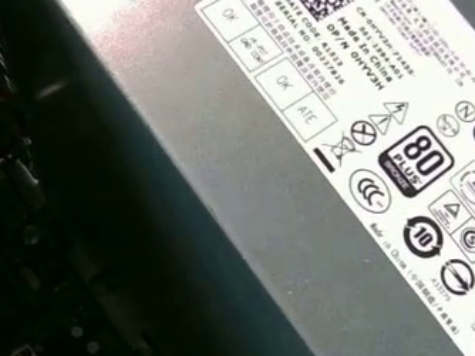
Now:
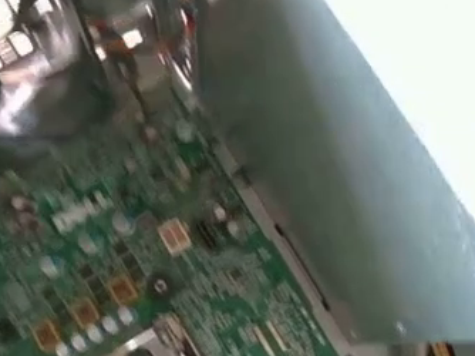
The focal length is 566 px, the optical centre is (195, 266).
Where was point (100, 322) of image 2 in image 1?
out of view
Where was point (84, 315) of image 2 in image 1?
out of view
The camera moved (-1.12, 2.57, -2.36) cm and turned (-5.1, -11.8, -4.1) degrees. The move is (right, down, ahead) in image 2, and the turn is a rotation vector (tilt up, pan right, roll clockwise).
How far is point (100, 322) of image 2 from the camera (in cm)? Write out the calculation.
Match in image 1: out of view, so can't triangulate
Estimated depth ≈ 23.9 cm
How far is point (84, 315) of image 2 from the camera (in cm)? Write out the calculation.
Match in image 1: out of view, so can't triangulate
Estimated depth ≈ 23.5 cm
